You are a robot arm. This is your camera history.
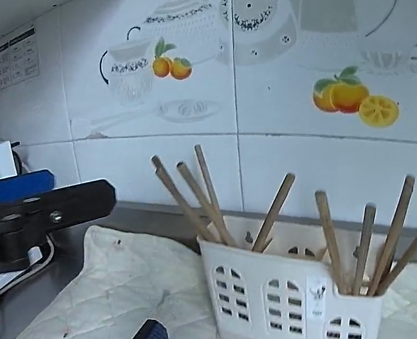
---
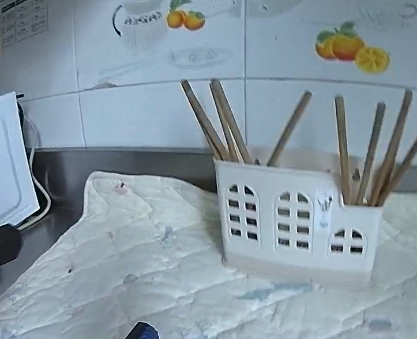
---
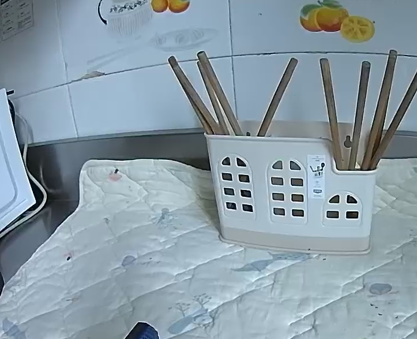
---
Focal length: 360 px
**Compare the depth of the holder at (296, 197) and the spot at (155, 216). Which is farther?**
The spot at (155, 216)

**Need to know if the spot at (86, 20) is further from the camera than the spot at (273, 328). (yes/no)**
Yes

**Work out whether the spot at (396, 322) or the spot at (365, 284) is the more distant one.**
The spot at (365, 284)

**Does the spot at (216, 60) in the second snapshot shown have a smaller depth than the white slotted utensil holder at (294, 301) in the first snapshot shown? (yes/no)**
No

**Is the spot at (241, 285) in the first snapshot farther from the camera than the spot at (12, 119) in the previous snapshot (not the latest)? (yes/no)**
No

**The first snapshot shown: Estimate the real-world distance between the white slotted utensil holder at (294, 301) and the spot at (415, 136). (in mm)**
227 mm

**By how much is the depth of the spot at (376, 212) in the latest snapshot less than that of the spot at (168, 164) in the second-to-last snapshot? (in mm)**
120 mm

